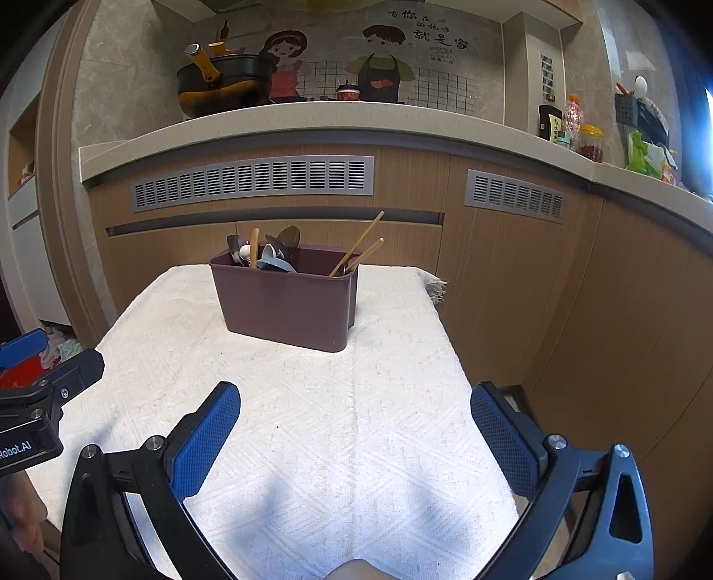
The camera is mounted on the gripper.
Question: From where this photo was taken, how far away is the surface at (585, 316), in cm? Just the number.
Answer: 53.1

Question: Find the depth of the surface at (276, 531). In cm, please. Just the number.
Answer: 14.9

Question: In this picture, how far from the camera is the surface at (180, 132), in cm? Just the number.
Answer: 39.9

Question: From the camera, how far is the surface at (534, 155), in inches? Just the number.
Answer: 16.9

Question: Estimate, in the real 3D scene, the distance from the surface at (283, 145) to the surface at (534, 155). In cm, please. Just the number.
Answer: 52.0

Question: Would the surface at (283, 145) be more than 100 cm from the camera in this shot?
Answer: no

